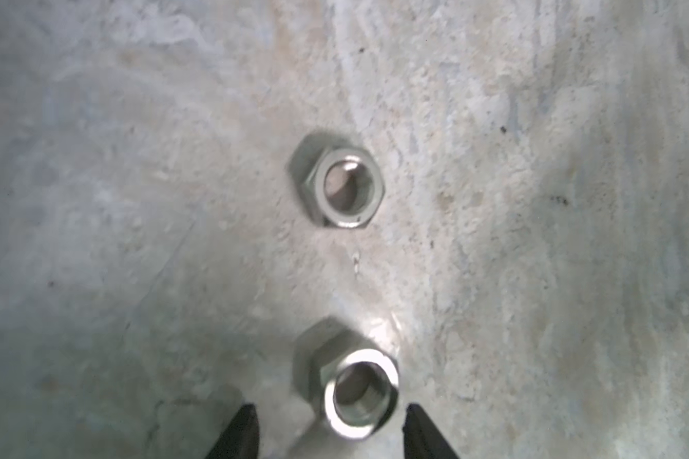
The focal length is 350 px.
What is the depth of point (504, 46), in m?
0.125
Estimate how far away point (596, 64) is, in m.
0.140
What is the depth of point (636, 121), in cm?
14.8
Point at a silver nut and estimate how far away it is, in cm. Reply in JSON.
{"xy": [343, 189], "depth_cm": 10.2}
